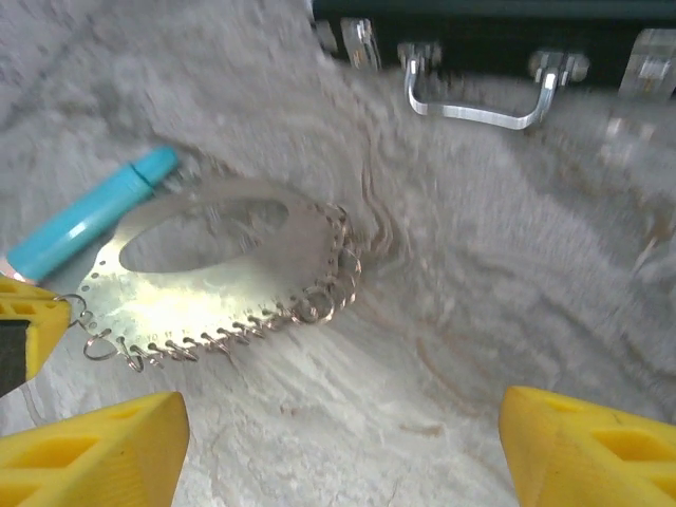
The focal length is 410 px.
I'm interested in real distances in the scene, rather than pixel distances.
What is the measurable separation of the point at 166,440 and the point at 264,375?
0.185 meters

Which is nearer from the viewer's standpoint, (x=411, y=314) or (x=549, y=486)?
(x=549, y=486)

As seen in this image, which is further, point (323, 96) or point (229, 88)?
point (229, 88)

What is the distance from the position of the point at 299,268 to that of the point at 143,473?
189 mm

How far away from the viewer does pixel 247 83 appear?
40.5 centimetres

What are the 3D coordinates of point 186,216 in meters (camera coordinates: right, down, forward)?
(-0.131, -0.033, 0.353)

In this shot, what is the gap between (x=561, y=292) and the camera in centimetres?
22.6

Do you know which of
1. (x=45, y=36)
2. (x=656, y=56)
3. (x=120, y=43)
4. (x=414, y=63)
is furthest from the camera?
(x=45, y=36)

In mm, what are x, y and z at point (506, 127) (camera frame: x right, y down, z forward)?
(113, -86, 278)

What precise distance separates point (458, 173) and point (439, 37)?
97mm

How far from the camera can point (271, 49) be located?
416mm

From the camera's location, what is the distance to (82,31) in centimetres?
62.7

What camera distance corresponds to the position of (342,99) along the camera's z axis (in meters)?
0.350

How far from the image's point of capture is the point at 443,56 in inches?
11.69

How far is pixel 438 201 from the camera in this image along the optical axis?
276mm

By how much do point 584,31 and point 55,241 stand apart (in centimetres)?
42.2

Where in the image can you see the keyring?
(212, 286)

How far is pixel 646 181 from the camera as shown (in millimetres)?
236
